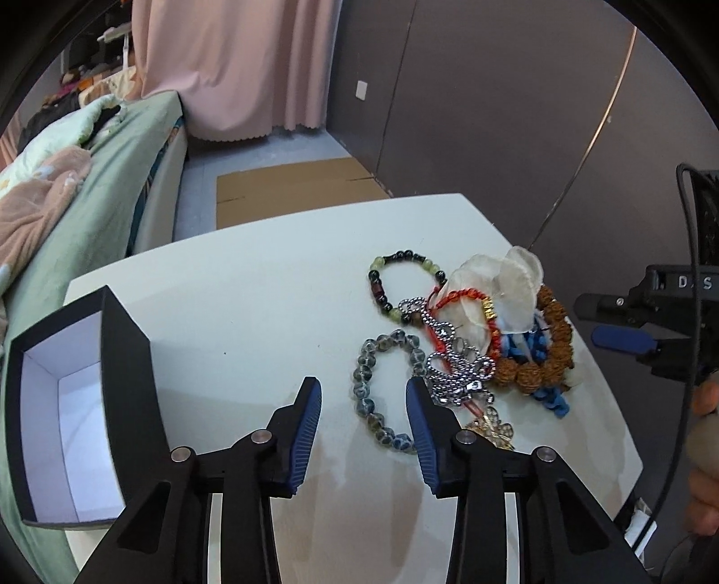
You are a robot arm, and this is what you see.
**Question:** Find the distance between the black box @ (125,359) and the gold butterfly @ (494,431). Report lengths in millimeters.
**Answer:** roughly 212 millimeters

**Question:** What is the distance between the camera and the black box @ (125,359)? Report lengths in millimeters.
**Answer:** roughly 100 millimeters

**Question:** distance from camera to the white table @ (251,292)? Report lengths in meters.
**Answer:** roughly 0.180 meters

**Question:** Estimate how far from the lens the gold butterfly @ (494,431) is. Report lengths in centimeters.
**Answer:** roughly 14.5 centimeters

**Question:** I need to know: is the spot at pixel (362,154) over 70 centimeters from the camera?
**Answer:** yep

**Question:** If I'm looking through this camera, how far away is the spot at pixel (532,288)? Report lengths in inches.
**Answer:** roughly 5.6 inches

